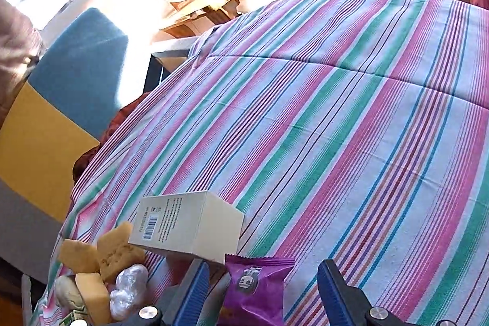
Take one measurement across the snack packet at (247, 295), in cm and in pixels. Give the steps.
Real span: about 3.9 cm
Endpoints: (225, 294), (283, 298)
Span in pixels = sqrt((283 - 225)^2 + (298 - 294)^2) = 58 px
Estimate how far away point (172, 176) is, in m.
0.306
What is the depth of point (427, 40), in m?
0.202
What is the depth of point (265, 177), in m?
0.231
